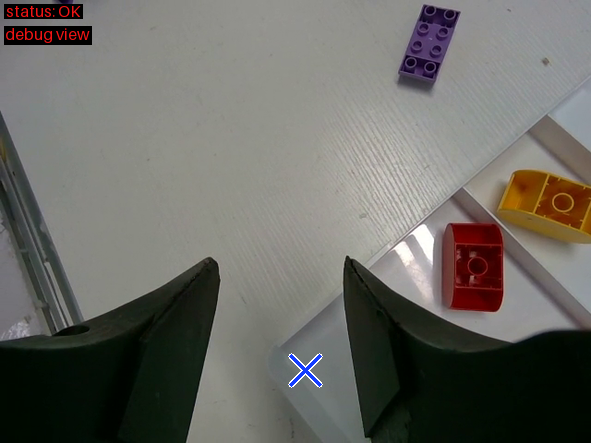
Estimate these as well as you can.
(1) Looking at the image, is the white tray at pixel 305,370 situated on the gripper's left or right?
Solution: right
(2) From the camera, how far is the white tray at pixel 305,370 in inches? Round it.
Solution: 12 in
